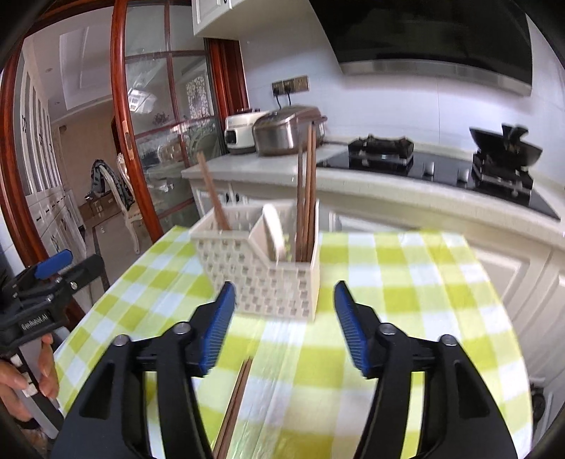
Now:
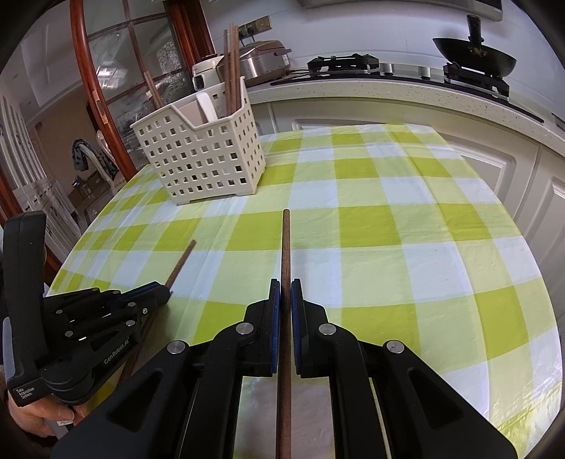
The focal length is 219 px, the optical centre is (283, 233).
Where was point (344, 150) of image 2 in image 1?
[391, 274]
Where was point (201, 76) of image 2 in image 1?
[234, 131]
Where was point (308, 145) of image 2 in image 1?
[356, 261]
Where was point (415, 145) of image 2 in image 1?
[450, 267]
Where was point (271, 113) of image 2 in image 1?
hidden
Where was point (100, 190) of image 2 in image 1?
[110, 210]
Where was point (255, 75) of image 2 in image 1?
[292, 145]
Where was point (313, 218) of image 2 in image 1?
hidden
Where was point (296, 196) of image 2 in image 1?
hidden
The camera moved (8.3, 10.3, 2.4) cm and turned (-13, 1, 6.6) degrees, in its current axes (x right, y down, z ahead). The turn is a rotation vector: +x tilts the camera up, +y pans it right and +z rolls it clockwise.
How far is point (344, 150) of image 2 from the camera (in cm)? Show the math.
Same point in image 1: (391, 274)
Lens distortion: too large to triangulate
Depth by eye ≈ 32.3 cm
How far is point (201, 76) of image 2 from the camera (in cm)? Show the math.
Same point in image 1: (234, 131)
Lens distortion: too large to triangulate
Depth by eye ≈ 85.6 cm
